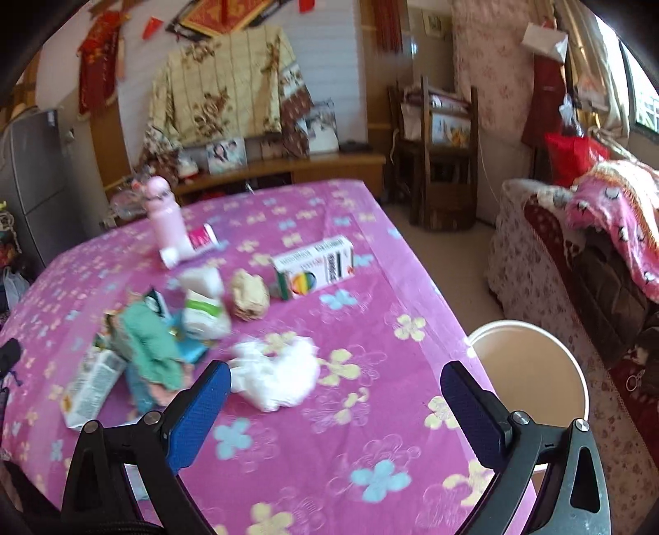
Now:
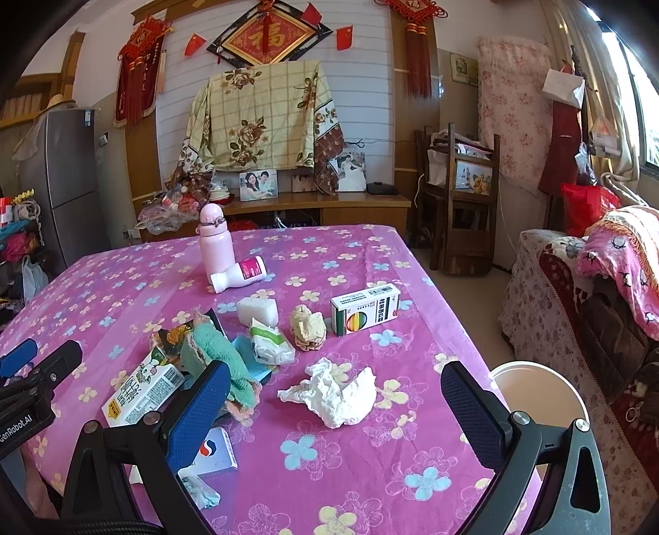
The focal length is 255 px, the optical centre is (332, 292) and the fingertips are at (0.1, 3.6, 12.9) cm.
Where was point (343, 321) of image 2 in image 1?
[286, 283]
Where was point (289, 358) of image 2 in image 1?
[224, 330]
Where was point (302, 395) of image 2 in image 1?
[235, 373]
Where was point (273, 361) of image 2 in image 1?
[205, 335]
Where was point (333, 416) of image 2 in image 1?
[265, 398]
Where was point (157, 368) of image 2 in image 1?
[97, 355]
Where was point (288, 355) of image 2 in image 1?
[222, 327]
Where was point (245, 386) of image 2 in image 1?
[171, 366]
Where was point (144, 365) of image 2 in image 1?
[87, 354]
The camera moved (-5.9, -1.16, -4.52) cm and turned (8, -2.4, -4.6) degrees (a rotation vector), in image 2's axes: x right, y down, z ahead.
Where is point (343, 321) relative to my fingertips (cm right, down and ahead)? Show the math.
Same point in image 1: (286, 283)
Lens distortion: small
Corrected for the turn = (286, 283) rotated by (-8, 2.4, 4.6) degrees = (296, 315)
Parallax in x = 296 - 343 = -47 px
Pixels from centre = 296 - 332 = -36 px
Depth = (focal length * move right - pixels from centre * move ahead) / parallax = (255 * (-5.9) - (-36) * (-4.52)) / (-47) = (-1504.5 - 162.72) / (-47) = -1667.22 / (-47) = 35.5 cm
Right of the camera = (x - centre x) * depth / focal length = (343 - 332) * 35.5 / 255 = 1.5 cm
Down from the camera = (y - centre y) * depth / focal length = (321 - 292) * 35.5 / 255 = 4.0 cm
Offset = (right, down, depth) - fingertips = (1.5, 4.0, 35.5) - (0.1, 3.6, 12.9) = (1.4, 0.4, 22.6) cm
Would closing now pinch that exact spot? no
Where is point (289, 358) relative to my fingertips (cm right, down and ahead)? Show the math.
Same point in image 1: (224, 330)
Lens distortion: too large to triangulate
Depth by eye: about 30.2 cm
Right of the camera: about -5.2 cm
Down from the camera: about 8.1 cm
Offset = (right, down, depth) - fingertips = (-5.2, 8.1, 30.2) - (0.1, 3.6, 12.9) = (-5.3, 4.5, 17.3) cm
Would closing now pinch that exact spot? no
